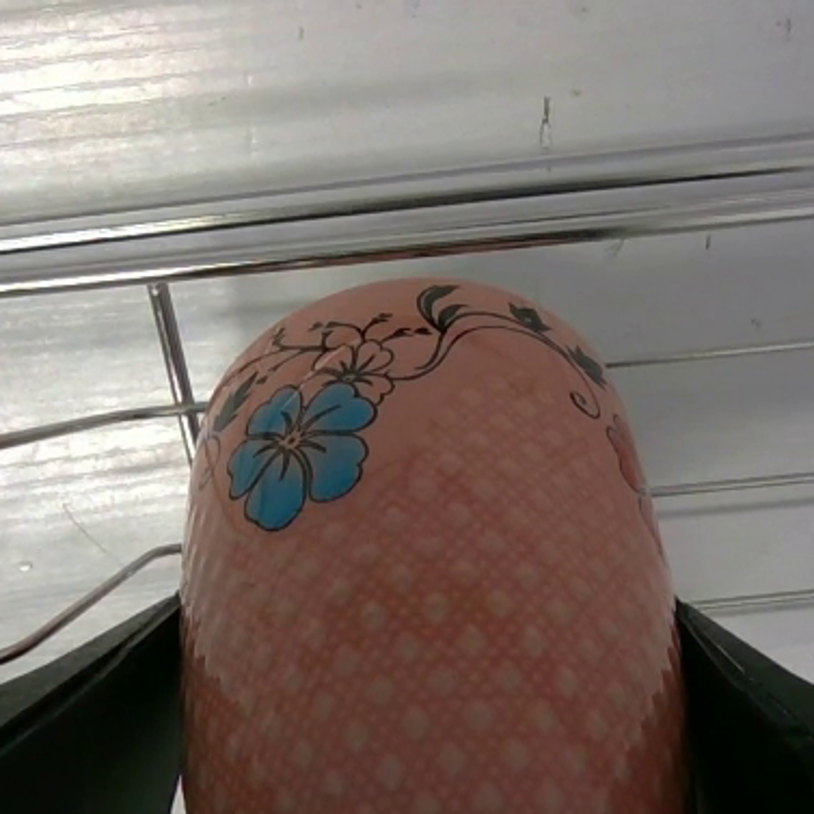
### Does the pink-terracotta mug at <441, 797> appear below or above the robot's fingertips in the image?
below

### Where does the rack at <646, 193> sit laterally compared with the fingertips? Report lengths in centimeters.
4.5 cm right

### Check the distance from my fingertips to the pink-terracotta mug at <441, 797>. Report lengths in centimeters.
6.5 cm

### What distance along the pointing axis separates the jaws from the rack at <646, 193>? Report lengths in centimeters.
8.6 cm

